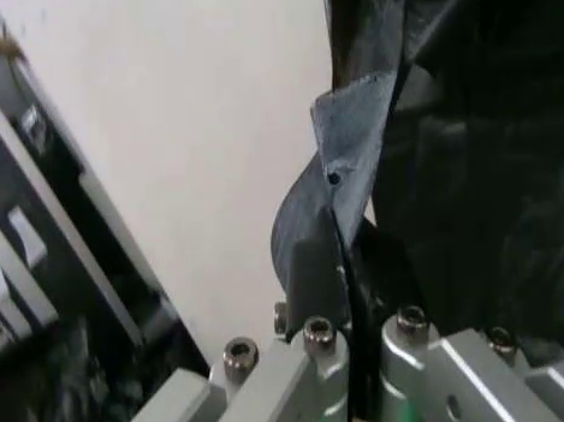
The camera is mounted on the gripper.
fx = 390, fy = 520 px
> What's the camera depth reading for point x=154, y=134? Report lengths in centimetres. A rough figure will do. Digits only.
64
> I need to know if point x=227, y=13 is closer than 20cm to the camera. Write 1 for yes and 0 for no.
0
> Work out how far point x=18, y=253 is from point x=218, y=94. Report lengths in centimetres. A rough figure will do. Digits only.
81
